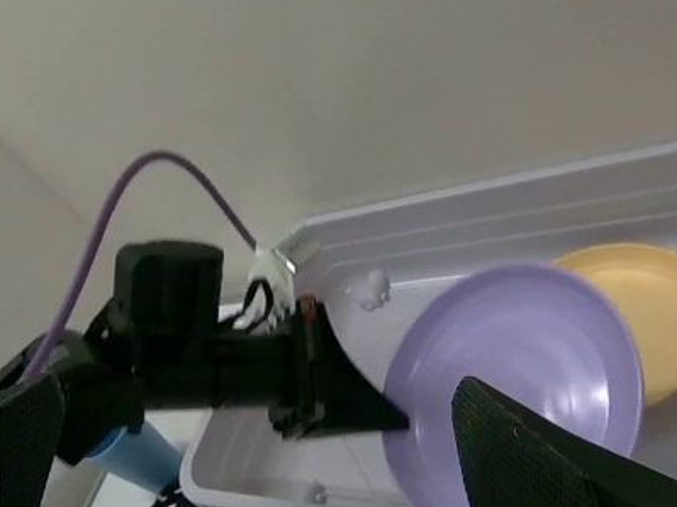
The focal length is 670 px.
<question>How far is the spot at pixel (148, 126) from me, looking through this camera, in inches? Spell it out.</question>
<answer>Thirty-two inches.</answer>
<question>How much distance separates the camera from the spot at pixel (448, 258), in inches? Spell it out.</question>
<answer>Thirty-two inches.</answer>
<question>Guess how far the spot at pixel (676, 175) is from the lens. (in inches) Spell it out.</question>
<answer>Twenty-six inches.</answer>
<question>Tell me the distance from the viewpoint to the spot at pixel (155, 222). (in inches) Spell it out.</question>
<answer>Thirty-nine inches.</answer>
